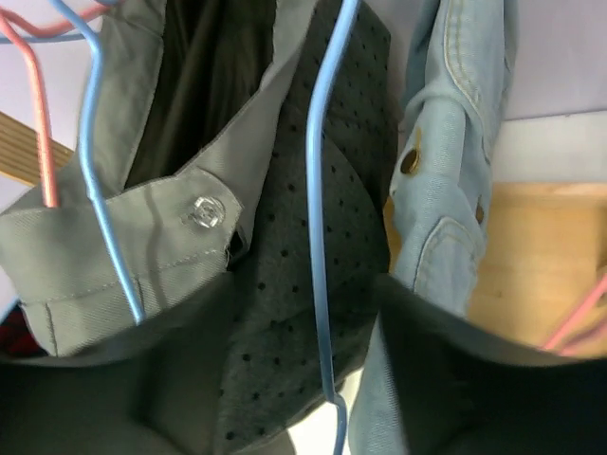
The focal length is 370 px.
Q: Between the denim garment at pixel (456, 114) and pixel (75, 299), what's closest to the camera?
A) the denim garment at pixel (456, 114) B) pixel (75, 299)
A: B)
Q: Camera distance of the grey skirt at pixel (104, 255)?
A) 6 inches B) 4 inches
A: A)
Q: distance camera pixel (65, 396)
A) 1 inch B) 4 inches C) 3 inches D) 2 inches
A: D)
Q: what is distance of the dark dotted garment at pixel (285, 283) to the camera
A) 2 inches B) 4 inches C) 9 inches
A: C)
Q: In the actual world, the grey skirt at pixel (104, 255) is how far from the dark dotted garment at pixel (285, 283)?
A) 8 inches B) 4 inches
A: B)
Q: Pixel (221, 286) is how far from the camera?
A) 29 inches B) 9 inches C) 5 inches D) 16 inches
A: C)
